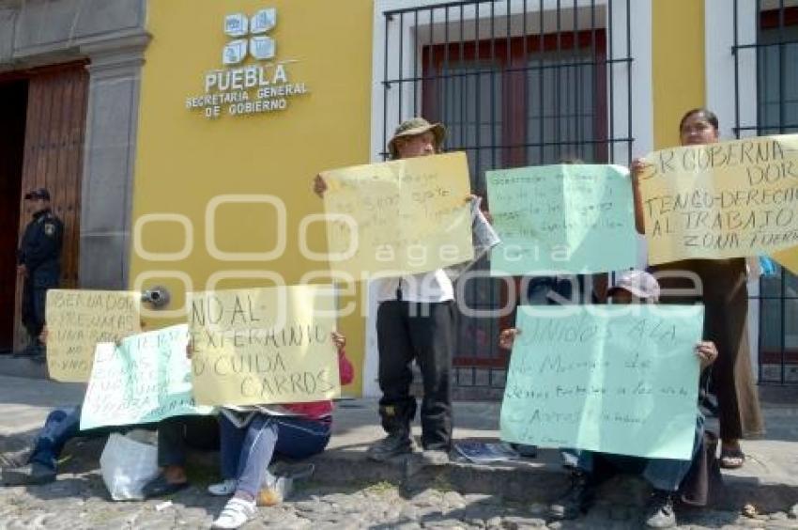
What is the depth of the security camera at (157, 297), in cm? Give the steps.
Endpoints: (141, 297), (170, 297)
Real size ≈ 23.5 cm
Size in pixels = 170 - 141 = 29 px
Focal length ≈ 770 px
Distance from the camera = focal length · real size / size in pixels = 770 · 23.5 / 29 = 624.0 cm
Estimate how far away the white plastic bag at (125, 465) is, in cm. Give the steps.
Endpoints: (129, 430), (129, 501)
Real size ≈ 34.1 cm
Size in pixels = 501 - 430 = 71 px
Distance from the camera = focal length · real size / size in pixels = 770 · 34.1 / 71 = 369.8 cm
